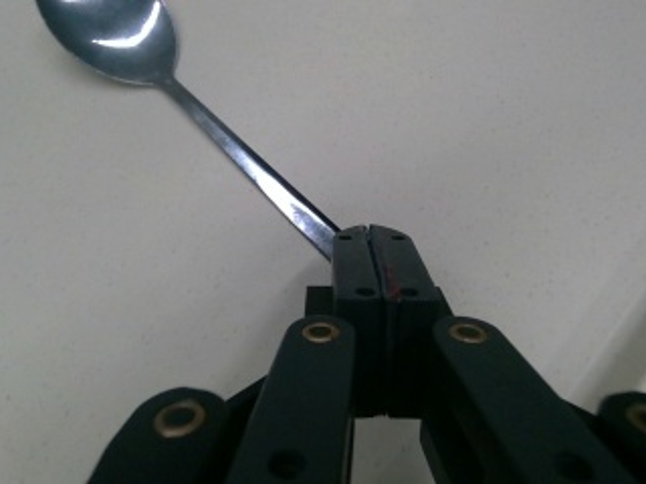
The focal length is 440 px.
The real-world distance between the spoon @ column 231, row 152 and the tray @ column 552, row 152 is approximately 10cm.
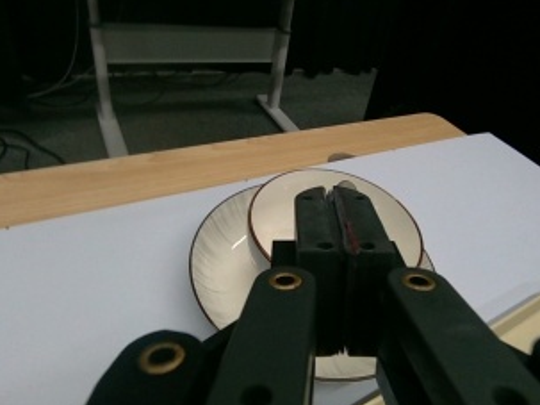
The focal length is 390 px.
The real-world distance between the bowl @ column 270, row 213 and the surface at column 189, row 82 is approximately 196cm.
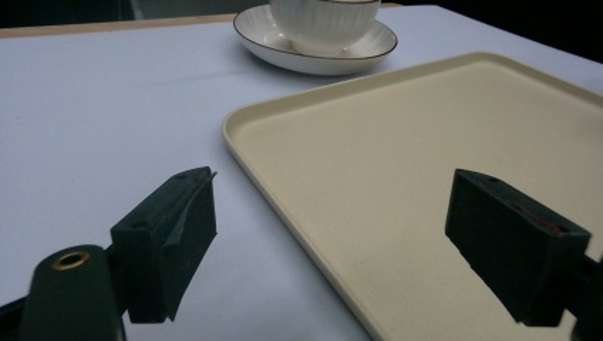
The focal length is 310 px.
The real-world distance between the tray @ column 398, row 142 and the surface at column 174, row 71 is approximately 22cm.
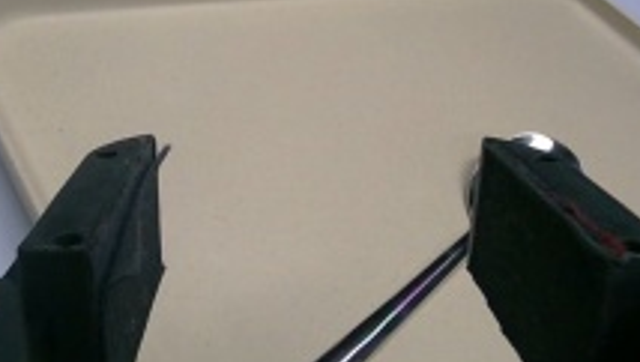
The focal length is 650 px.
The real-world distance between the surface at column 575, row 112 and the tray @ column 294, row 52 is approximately 15cm.
